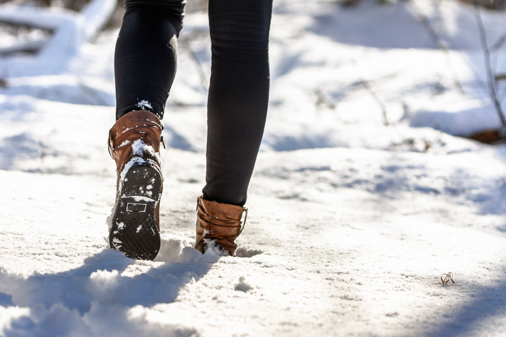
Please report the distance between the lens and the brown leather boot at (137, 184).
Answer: 3.9 ft
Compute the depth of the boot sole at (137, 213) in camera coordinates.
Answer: 3.9 ft
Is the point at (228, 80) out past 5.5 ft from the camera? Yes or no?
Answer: No
